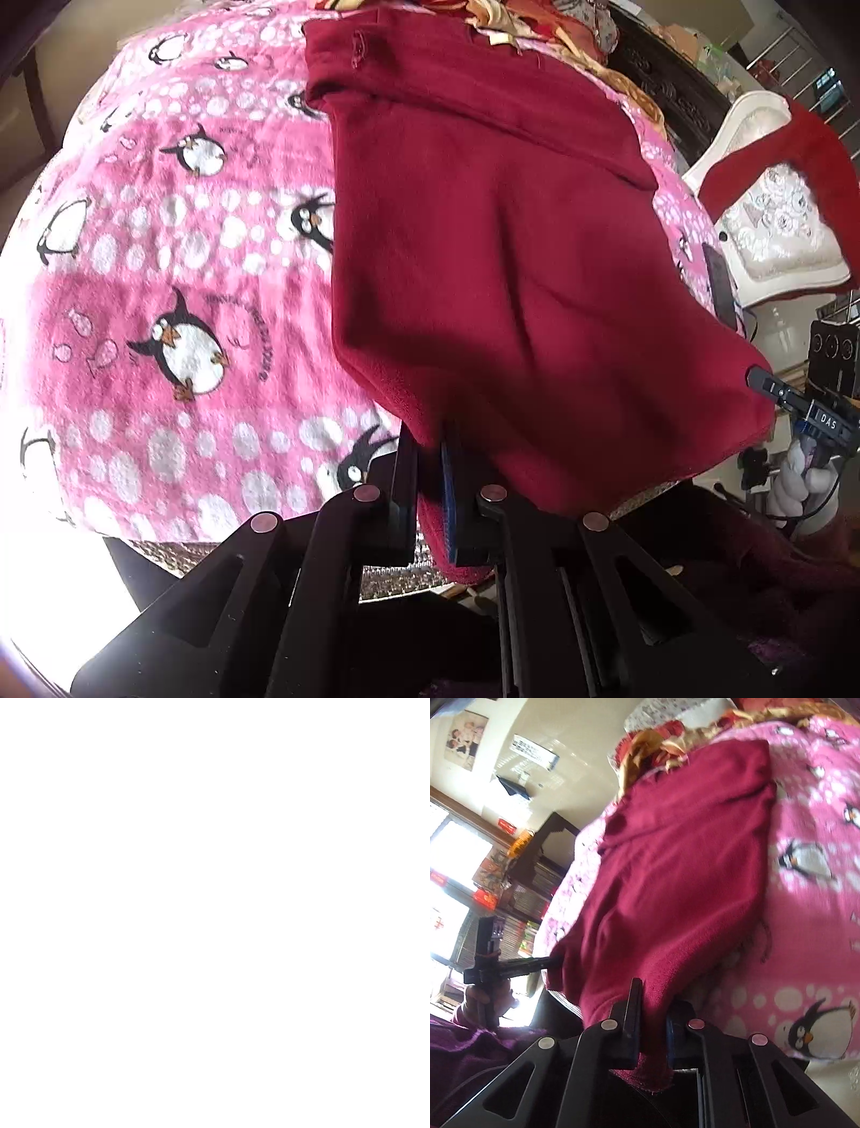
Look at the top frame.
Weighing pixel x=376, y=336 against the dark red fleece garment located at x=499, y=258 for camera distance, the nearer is pixel x=376, y=336.
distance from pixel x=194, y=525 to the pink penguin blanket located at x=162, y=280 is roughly 124 mm
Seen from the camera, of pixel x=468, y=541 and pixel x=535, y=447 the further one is pixel x=535, y=447.
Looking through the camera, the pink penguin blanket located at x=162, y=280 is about 131 mm away.
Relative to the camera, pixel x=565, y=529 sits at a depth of 68 mm.
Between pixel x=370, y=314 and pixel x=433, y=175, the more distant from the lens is pixel x=433, y=175.
